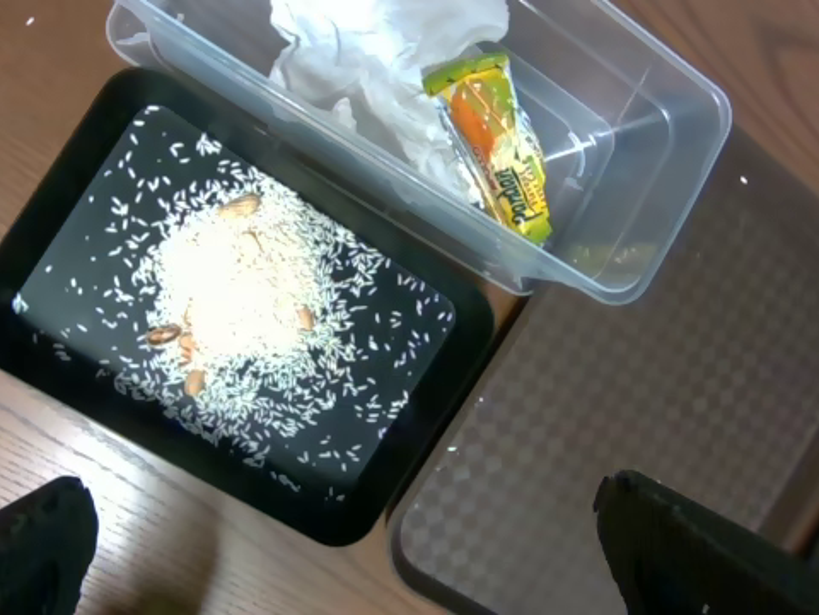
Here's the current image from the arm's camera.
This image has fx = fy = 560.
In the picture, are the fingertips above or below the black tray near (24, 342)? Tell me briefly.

The fingertips appear below the black tray near (24, 342) in the picture.

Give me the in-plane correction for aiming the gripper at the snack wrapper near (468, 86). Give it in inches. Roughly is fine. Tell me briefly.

Correction is 3 inches to the right and 2 inches up.

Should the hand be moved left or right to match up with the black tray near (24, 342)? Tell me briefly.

Easy: left.

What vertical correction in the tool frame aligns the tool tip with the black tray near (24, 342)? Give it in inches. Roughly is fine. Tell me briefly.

Shift 4 inches down.

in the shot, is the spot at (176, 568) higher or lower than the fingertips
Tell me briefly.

In the shot, the spot at (176, 568) appears lower than the fingertips.

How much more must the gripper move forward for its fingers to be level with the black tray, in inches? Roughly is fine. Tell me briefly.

About 9 inches along the axis.

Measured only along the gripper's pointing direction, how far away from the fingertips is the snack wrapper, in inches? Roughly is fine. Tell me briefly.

11 inches in the pointing direction.

